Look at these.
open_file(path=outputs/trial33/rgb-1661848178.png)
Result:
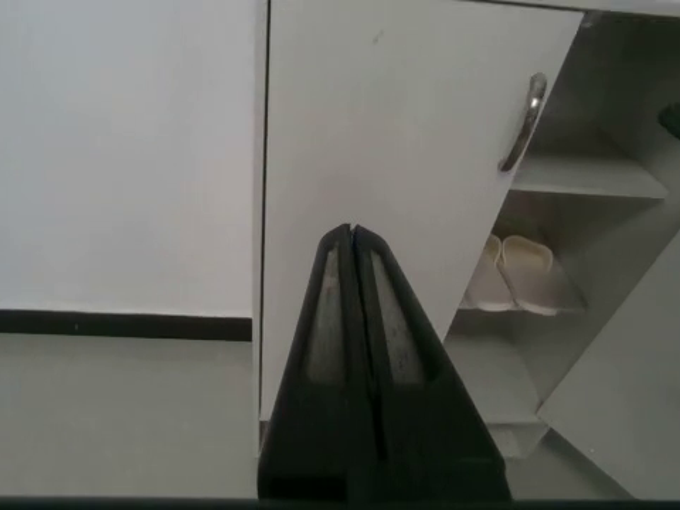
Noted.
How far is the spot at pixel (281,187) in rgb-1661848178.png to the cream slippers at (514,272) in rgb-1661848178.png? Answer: 455 mm.
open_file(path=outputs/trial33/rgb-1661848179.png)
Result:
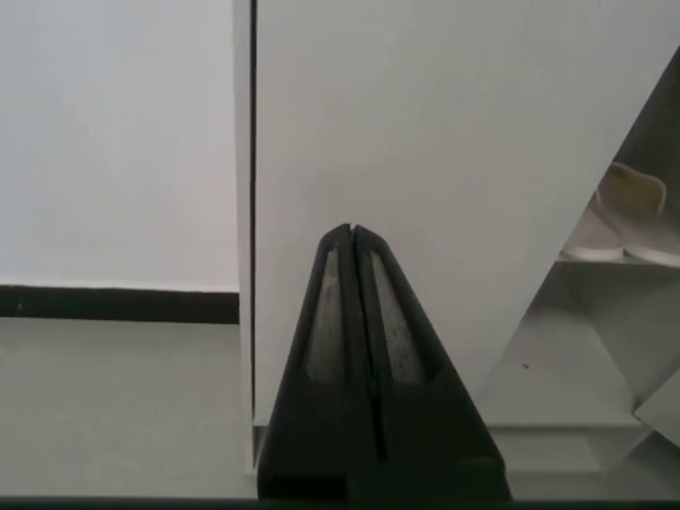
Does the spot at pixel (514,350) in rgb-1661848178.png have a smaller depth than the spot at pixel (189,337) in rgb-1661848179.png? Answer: No.
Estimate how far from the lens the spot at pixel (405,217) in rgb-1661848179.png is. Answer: 317 mm.
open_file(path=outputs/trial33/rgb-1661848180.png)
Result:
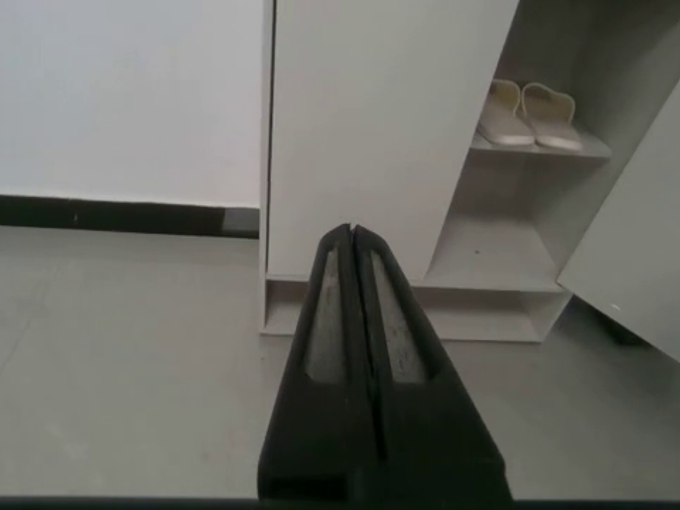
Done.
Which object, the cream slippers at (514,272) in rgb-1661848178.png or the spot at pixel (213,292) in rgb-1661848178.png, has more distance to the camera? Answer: The spot at pixel (213,292) in rgb-1661848178.png.
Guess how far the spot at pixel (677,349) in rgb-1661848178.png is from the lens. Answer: 590 mm.
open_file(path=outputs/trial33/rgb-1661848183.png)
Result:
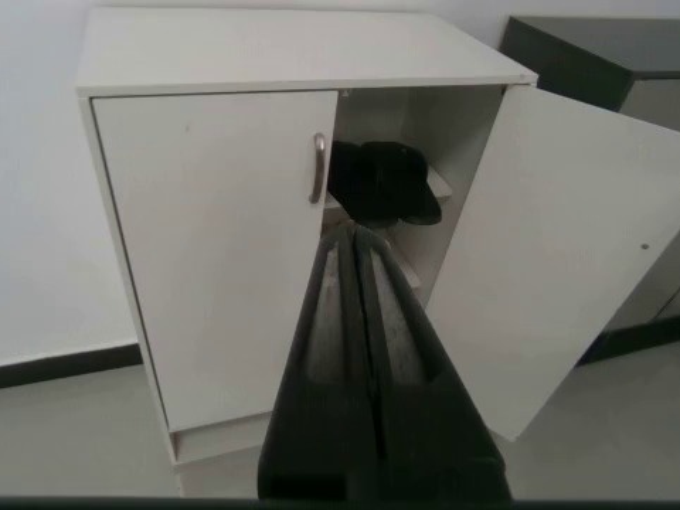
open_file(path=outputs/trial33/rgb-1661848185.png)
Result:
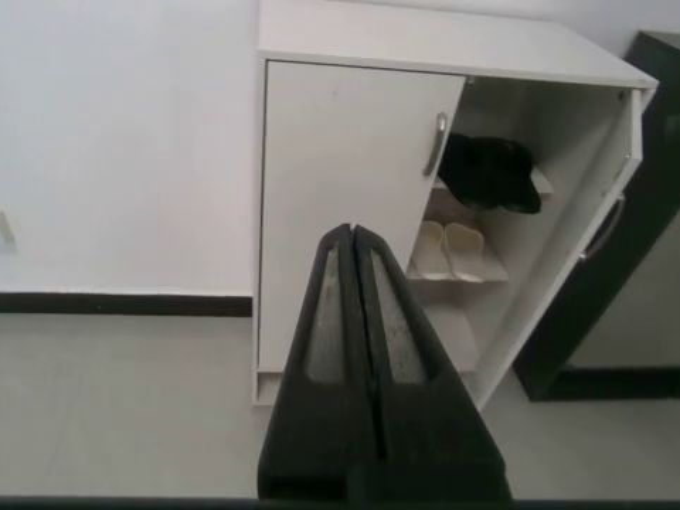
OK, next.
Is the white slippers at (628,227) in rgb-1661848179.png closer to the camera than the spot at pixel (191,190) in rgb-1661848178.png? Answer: Yes.
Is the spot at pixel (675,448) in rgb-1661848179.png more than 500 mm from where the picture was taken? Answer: Yes.
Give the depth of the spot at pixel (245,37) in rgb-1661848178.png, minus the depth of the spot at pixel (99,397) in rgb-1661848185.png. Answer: -367 mm.
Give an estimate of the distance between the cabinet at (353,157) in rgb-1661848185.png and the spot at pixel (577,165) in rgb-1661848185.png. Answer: 368 mm.
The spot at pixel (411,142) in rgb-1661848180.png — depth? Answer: 554 mm.
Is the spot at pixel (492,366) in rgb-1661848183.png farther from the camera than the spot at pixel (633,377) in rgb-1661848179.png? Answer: Yes.
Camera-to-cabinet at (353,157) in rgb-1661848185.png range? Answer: 611 mm.
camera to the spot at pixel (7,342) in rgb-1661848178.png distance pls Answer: 904 mm.
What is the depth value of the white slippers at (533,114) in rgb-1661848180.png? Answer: 708 mm.
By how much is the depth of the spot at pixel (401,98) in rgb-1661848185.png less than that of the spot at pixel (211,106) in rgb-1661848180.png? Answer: 209 mm.
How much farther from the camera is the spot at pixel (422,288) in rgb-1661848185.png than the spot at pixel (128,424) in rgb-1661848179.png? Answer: 531 mm.
